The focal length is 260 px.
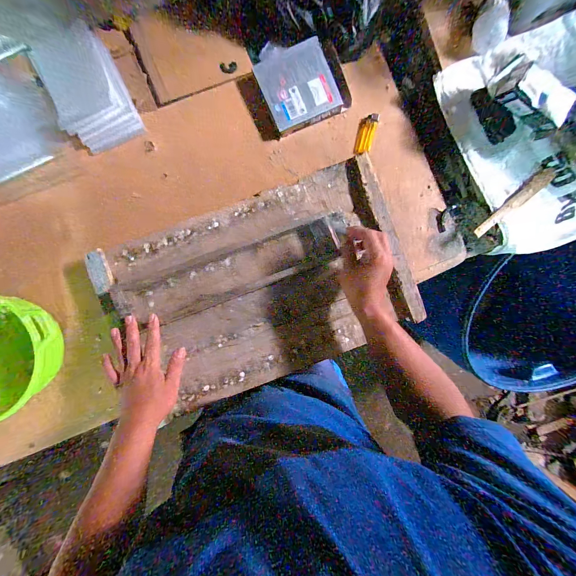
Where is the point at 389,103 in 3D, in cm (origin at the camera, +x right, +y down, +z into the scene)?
(21.3, -38.8, 54.7)

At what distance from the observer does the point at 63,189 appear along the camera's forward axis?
50.5 cm

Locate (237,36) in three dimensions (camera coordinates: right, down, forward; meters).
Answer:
(-0.103, -0.518, 0.538)

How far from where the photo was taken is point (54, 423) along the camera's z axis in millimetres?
503

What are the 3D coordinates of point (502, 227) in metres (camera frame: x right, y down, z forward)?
(0.435, -0.122, 0.529)

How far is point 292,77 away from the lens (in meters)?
0.505

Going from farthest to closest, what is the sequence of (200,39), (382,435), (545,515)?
(200,39)
(382,435)
(545,515)

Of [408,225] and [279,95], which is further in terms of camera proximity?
[408,225]

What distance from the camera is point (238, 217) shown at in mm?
490

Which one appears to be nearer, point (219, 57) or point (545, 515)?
point (545, 515)

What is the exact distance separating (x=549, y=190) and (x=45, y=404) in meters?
1.084

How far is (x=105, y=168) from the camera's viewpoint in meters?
0.510

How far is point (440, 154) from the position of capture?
531mm

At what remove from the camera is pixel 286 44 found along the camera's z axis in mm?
526

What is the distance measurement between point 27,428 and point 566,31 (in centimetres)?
127.7

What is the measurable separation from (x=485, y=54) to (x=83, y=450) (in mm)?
1109

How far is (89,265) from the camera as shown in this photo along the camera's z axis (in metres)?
0.470

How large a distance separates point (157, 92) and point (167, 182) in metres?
0.179

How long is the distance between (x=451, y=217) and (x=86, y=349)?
790 millimetres

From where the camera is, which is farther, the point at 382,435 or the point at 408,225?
the point at 408,225

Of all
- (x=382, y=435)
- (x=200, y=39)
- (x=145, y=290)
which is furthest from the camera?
(x=200, y=39)

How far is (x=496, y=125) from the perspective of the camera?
503 mm

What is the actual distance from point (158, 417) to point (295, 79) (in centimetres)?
64.7
